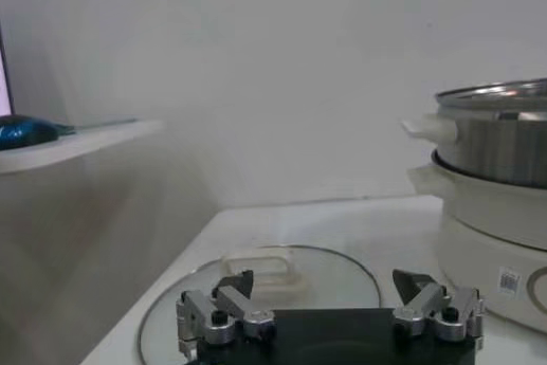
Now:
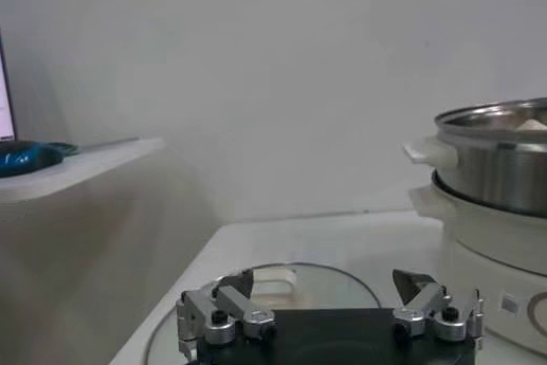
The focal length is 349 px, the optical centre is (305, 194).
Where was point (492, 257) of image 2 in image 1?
[492, 233]
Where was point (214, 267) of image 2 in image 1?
[211, 250]
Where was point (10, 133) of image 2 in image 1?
[7, 113]
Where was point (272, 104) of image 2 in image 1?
[272, 87]
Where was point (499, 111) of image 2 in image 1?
[502, 92]
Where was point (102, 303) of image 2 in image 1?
[101, 288]
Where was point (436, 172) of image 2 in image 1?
[436, 151]
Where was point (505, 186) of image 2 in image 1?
[505, 158]
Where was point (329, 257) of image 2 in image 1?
[327, 240]
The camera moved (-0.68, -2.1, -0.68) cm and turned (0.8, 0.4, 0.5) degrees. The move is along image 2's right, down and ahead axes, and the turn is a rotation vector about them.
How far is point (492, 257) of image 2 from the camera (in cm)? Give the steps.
Match in image 1: (492, 233)
Lens distortion: small
With the camera's turn undone = (492, 233) rotated by (-0.8, -0.4, -0.5) degrees = (490, 236)
Parallax in y = 236 - 257 = -21 px
Pixels from centre = 236 - 194 = 42 px
Depth = (focal length * move down - pixels from centre * move ahead) / parallax = (349 * (-2.1) - 42 * (-0.68)) / (-21) = (-732.9 - (-28.56)) / (-21) = -704.34 / (-21) = 33.5 cm
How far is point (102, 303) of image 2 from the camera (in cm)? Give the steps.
Match in image 1: (101, 288)
Lens distortion: small
With the camera's turn undone = (101, 288) rotated by (-0.8, -0.4, -0.5) degrees = (98, 295)
Parallax in y = 295 - 303 = -8 px, too small to triangulate
Depth by eye ~ 87.4 cm
